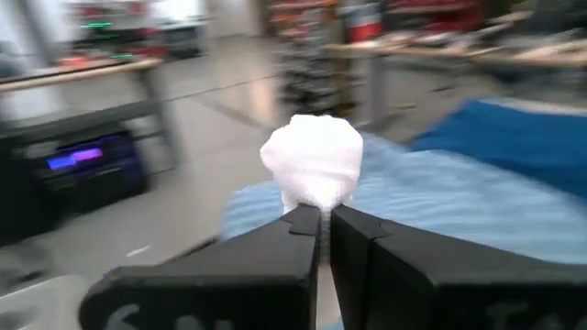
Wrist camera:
What's the range from the camera to the point at (255, 143)? Answer: 261.9 cm
Any idea how far the point at (539, 229) is from the small white roll at (315, 164)? Answer: 19.3 cm
Straight-line distance, the point at (292, 225) to the point at (407, 242)? Answer: 2.8 cm
Camera distance of the small white roll at (315, 164)? Answer: 10.8 cm
Which object, the point at (539, 229) or the point at (208, 226), has more distance to the camera? Answer: The point at (208, 226)
